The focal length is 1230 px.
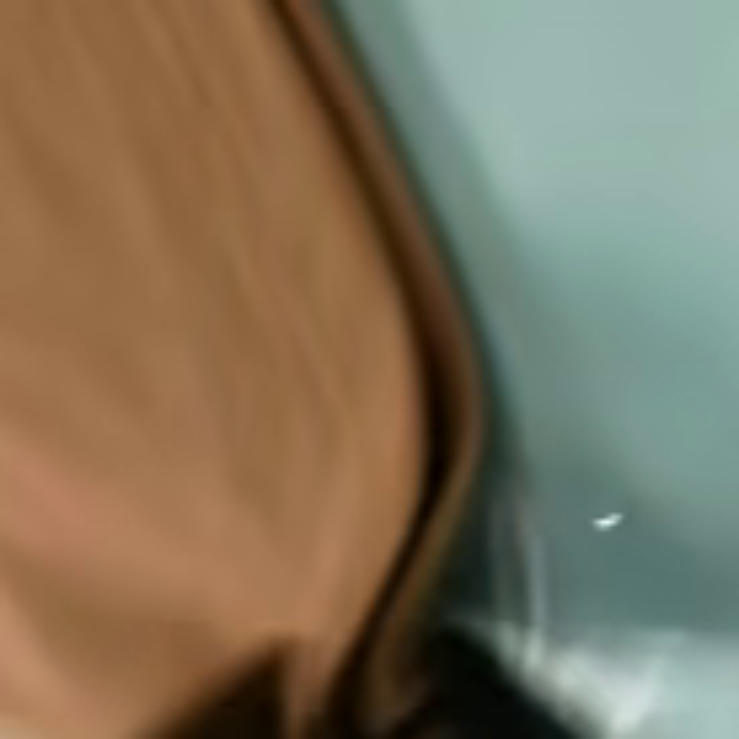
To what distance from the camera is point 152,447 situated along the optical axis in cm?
20.0

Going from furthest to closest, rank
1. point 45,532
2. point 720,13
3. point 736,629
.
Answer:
point 45,532, point 736,629, point 720,13

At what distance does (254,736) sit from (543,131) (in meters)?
0.079

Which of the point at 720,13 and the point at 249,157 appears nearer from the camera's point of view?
the point at 720,13

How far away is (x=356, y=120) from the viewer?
141 mm

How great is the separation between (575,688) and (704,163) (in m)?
0.084

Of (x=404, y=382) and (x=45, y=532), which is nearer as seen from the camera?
(x=404, y=382)

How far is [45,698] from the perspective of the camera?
257 mm

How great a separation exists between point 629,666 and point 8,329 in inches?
4.49

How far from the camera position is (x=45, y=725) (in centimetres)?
26.2

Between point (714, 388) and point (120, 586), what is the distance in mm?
132

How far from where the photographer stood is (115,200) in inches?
6.83

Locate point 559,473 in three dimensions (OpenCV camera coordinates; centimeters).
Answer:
(2.4, 1.3, 15.3)

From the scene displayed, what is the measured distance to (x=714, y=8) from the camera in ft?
0.357

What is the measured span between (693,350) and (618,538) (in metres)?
0.032

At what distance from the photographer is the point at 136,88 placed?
0.160m

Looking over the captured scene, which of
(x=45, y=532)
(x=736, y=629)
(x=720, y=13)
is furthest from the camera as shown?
(x=45, y=532)

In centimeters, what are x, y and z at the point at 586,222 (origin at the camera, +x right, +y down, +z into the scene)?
(2.3, -1.5, 13.1)

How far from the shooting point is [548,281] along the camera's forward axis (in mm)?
138

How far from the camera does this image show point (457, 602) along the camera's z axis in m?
0.177

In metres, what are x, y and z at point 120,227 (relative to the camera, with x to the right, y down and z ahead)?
(-0.035, -0.020, 0.176)
